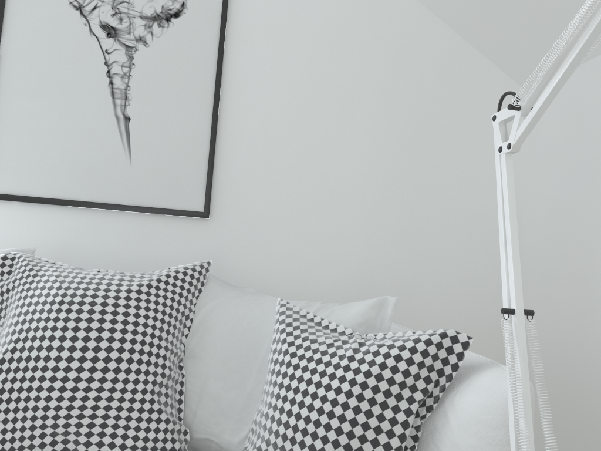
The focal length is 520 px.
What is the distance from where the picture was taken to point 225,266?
1750mm

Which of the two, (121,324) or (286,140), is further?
(286,140)

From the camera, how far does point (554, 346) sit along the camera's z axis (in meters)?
1.70

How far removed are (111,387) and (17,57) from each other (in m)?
1.17

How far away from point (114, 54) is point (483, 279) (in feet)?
4.94

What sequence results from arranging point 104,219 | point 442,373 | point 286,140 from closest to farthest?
point 442,373 → point 104,219 → point 286,140

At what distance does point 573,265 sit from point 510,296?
1.30 metres

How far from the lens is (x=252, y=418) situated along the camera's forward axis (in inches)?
46.3

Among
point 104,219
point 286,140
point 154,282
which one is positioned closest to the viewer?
point 154,282

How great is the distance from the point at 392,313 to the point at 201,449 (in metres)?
0.55

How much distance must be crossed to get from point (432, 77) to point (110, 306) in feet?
4.53

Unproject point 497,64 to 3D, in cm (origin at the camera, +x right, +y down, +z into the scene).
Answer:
(74, -60, 195)

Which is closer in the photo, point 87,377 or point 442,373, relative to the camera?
point 442,373

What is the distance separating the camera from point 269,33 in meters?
1.82

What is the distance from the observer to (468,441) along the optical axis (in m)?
0.82

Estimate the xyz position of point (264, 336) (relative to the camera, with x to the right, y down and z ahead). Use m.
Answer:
(-0.09, 0.27, 1.25)

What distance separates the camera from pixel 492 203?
1929 mm

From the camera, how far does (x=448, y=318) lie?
1.88 metres

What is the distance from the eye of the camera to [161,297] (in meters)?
1.25

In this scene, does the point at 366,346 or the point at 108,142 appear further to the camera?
the point at 108,142

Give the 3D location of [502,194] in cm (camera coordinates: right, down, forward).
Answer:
(22, -3, 56)

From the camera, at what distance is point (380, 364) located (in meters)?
0.92

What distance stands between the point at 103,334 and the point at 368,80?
1.25 m
